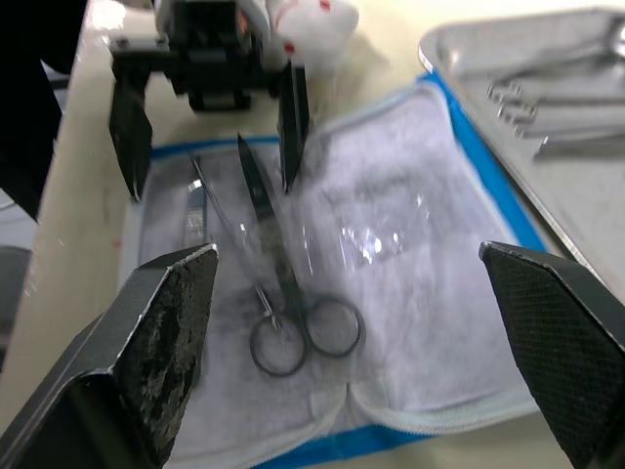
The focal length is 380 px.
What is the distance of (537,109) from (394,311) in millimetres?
182

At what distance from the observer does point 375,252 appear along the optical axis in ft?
0.54

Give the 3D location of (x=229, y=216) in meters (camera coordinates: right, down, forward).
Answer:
(-0.039, -0.007, 0.183)

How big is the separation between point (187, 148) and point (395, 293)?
135mm

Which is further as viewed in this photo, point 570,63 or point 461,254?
point 570,63

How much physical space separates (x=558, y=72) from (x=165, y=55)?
265mm

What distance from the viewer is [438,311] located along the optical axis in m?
0.15

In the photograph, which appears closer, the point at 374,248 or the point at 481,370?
the point at 481,370

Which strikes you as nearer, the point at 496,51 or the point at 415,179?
the point at 415,179

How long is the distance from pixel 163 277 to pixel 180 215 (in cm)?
12.0

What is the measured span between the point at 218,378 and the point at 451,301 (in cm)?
9.4

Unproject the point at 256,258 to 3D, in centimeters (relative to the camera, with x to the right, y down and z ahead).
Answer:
(-2.5, 1.2, 16.9)

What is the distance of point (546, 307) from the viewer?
0.239 ft

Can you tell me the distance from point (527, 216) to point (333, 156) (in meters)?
0.10

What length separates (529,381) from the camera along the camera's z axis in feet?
0.26

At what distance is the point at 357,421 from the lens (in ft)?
0.43

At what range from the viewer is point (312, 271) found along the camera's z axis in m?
0.17

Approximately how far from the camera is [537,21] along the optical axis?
0.920 ft

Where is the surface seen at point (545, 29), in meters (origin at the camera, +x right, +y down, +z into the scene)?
(0.173, -0.149, 0.282)

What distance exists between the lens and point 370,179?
0.613 ft

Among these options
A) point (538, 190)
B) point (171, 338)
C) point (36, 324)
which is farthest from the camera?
point (538, 190)

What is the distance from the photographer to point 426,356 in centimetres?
14.1

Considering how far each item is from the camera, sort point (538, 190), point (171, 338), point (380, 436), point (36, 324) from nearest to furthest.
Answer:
point (171, 338) → point (380, 436) → point (36, 324) → point (538, 190)
